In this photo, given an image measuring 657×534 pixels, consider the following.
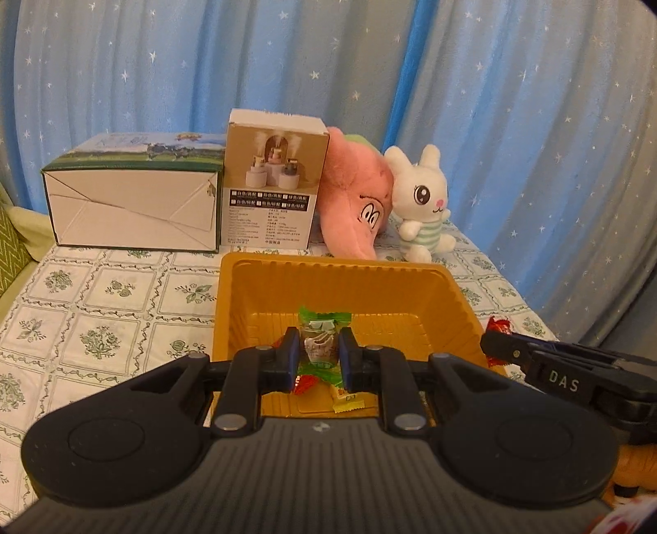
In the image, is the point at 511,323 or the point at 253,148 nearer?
the point at 253,148

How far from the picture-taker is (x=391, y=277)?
0.355m

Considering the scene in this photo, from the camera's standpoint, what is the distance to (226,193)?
39.5cm

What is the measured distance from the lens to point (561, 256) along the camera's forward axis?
83.6 cm

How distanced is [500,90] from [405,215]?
47.4cm

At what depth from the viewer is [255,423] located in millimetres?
61

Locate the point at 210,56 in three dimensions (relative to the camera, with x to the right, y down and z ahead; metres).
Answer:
(-0.259, -0.477, 0.568)

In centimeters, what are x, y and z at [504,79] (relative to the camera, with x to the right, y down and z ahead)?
(44.2, -43.7, 54.7)

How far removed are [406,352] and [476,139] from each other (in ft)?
1.914

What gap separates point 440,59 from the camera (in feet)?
1.613

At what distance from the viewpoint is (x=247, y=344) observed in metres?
0.301

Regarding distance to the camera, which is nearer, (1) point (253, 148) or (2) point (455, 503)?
(2) point (455, 503)

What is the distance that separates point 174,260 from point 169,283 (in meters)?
0.047

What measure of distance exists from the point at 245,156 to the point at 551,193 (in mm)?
788

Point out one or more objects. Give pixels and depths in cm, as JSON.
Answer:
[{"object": "blue curtain", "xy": [513, 123], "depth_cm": 60.6}, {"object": "boxes", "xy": [136, 192], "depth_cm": 34.2}]

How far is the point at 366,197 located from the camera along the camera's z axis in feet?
1.491

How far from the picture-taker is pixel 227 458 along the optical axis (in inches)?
1.88

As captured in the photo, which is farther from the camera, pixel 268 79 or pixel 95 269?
pixel 268 79
